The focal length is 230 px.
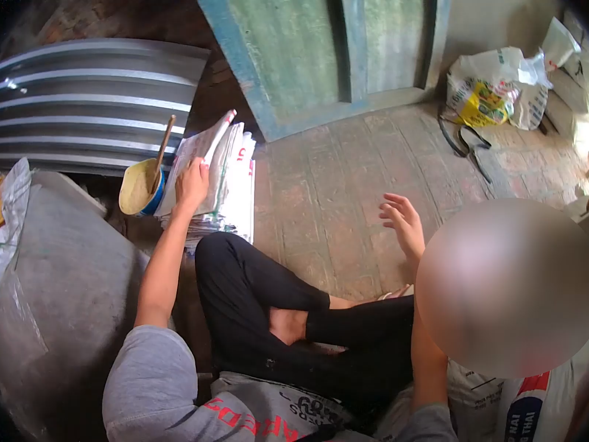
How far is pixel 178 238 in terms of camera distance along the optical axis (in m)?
0.41

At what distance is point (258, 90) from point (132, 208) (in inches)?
24.99

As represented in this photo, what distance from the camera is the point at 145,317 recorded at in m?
0.29

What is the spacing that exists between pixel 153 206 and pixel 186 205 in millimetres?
324

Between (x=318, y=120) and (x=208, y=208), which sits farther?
(x=318, y=120)

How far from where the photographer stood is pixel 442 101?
0.74 metres

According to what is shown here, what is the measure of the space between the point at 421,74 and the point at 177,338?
43.42 inches

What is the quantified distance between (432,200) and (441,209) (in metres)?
0.05

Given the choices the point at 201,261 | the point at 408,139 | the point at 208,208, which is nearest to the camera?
the point at 201,261

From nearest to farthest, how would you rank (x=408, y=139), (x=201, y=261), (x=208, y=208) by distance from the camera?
(x=201, y=261) → (x=208, y=208) → (x=408, y=139)

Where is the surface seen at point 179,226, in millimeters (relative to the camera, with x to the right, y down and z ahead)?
(-233, 10, 417)

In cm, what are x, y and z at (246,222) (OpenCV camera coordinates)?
(-15.5, 0.6, 72.3)

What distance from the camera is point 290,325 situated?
1.674 feet

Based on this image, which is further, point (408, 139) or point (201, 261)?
point (408, 139)

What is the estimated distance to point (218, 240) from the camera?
516mm

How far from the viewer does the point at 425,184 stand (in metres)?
0.67

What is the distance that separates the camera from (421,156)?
0.71 m

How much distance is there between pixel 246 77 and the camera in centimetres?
55.9

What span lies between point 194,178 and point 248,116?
0.51m

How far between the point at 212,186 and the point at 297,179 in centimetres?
30.1

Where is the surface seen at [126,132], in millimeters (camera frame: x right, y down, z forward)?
(-645, -344, 638)

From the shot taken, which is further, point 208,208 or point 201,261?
point 208,208

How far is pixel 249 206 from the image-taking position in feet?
2.44
